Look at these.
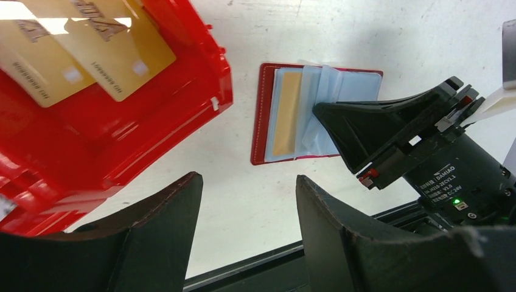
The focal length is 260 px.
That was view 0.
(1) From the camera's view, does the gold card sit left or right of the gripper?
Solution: Left
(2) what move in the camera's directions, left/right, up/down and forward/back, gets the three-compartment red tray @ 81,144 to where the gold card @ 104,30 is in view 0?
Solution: Right by 2.9 cm, up by 7.4 cm, back by 2.1 cm
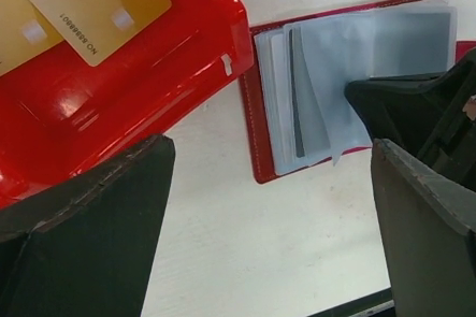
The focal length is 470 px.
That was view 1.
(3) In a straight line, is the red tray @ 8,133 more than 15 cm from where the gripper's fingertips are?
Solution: No
